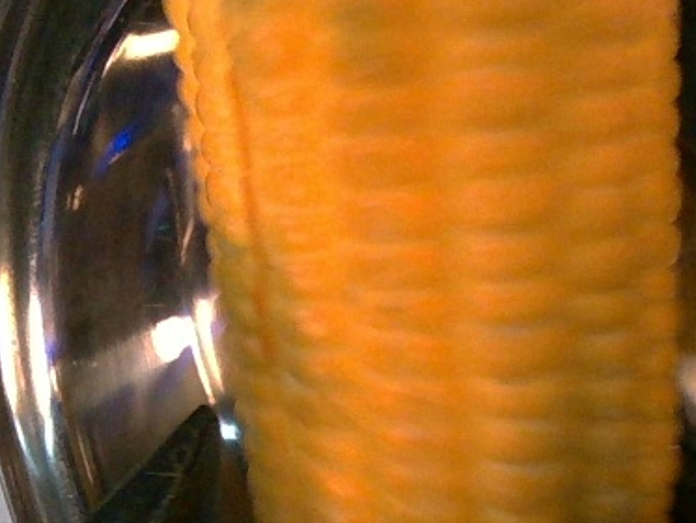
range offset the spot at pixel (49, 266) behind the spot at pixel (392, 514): 13 cm.
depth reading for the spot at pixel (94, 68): 17 cm.
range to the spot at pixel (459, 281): 6 cm.
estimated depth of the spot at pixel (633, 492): 7 cm.
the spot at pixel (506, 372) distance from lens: 6 cm.
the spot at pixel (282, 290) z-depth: 7 cm.
